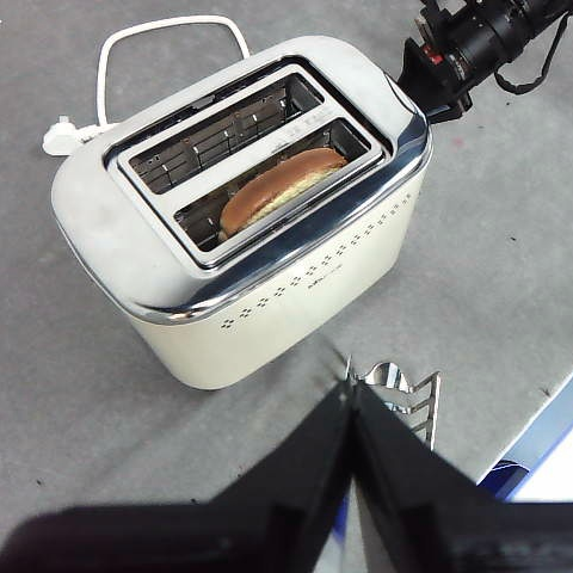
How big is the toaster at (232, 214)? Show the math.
Physical span ≈ 24.7 cm
Opposite edges: (109, 297), (408, 98)
Span in pixels = sqrt((408 - 109)^2 + (297 - 98)^2) = 359 px
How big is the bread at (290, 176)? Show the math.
Physical span ≈ 9.4 cm
Opposite edges: (220, 221), (333, 150)
Span in pixels = sqrt((333 - 220)^2 + (221 - 150)^2) = 133 px
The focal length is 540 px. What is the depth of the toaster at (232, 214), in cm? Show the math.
Depth = focal length * physical span / span in pixels = 540 * 24.7 / 359 = 37.2 cm
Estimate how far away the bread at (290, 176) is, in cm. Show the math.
Depth = focal length * physical span / span in pixels = 540 * 9.4 / 133 = 38.2 cm
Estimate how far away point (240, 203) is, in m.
0.35
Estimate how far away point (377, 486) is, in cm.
8.9
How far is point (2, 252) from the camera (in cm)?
51.8
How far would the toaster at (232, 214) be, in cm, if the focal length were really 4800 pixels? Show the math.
Depth = focal length * physical span / span in pixels = 4800 * 24.7 / 359 = 330.3 cm
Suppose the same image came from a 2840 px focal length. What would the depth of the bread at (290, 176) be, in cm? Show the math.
Depth = focal length * physical span / span in pixels = 2840 * 9.4 / 133 = 200.7 cm
